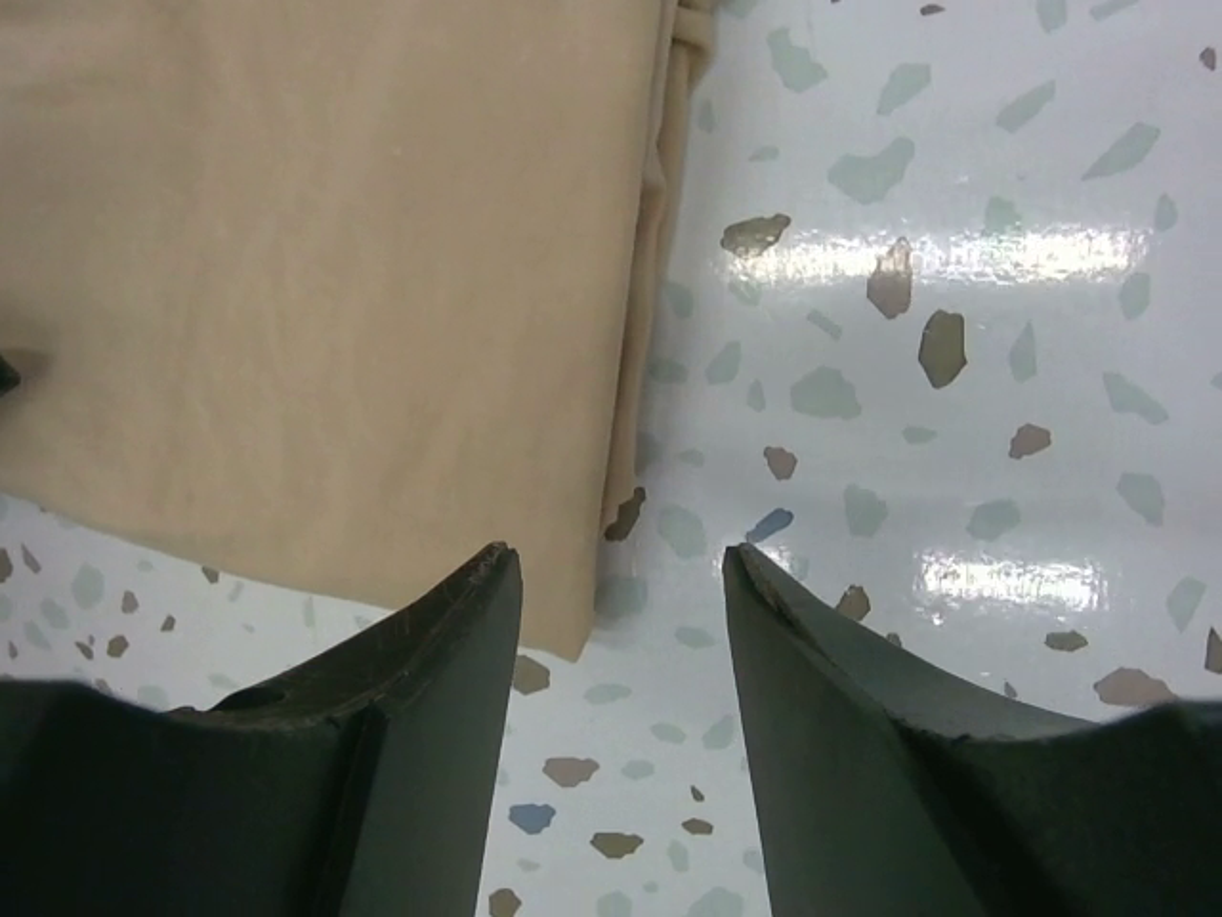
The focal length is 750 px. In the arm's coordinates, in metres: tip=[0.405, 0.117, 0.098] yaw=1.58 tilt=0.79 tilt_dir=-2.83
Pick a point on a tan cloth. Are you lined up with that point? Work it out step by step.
Tan cloth: at (316, 237)
Spot straight below the gripper: (702, 492)
Offset right in the picture ≈ -0.132 m
Offset up in the picture ≈ 0.081 m
Picture right, in the arm's axes = (cos(yaw), sin(yaw)) = (cos(1.58), sin(1.58)) = (-0.009, 1.000)
Picture up, in the arm's axes = (-sin(yaw), cos(yaw)) = (-1.000, -0.009)
Move = offset right * picture right + offset up * picture up = -0.132 * (-0.009, 1.000) + 0.081 * (-1.000, -0.009) = (-0.080, -0.133) m
Goal = tip + move = (0.405, 0.117) + (-0.080, -0.133) = (0.325, -0.016) m
Length of the move = sqrt((-0.080)^2 + (-0.133)^2) = 0.155 m
Lined up (within 0.02 m)? 0.155 >= 0.02, so no
